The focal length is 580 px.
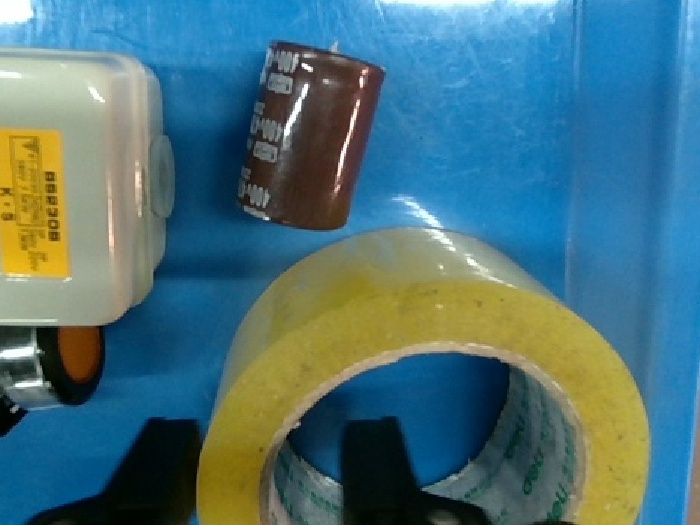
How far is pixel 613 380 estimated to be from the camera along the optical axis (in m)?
0.14

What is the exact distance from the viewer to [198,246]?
0.17m

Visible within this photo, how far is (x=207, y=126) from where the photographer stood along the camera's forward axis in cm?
15.8

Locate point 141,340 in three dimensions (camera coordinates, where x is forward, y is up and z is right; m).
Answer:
(0.176, -0.024, -0.065)

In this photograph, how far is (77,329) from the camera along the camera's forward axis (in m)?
0.15

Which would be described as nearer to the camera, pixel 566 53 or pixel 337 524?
pixel 566 53

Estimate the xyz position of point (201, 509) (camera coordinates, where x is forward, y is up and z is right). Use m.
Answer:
(0.141, -0.060, -0.036)

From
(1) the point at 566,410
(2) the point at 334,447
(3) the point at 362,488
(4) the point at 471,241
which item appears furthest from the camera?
(2) the point at 334,447

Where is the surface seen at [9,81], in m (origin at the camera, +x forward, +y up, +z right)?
(0.105, 0.035, -0.065)

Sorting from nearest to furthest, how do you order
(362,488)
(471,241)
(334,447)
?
(362,488), (471,241), (334,447)

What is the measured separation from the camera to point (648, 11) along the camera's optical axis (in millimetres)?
142

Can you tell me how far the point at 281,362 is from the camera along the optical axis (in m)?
0.13

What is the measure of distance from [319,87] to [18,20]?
0.09 metres

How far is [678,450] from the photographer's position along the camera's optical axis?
17.1 centimetres

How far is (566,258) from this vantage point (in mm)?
180

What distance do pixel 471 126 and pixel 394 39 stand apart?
0.03 meters

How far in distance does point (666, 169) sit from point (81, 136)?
0.444 ft

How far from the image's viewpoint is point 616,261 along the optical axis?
0.543 ft

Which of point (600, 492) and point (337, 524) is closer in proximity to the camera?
point (600, 492)

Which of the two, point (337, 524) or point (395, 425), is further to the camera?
point (337, 524)

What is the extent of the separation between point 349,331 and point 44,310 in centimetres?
6.6

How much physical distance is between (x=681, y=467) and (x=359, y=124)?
0.437ft

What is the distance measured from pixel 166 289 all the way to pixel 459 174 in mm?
93
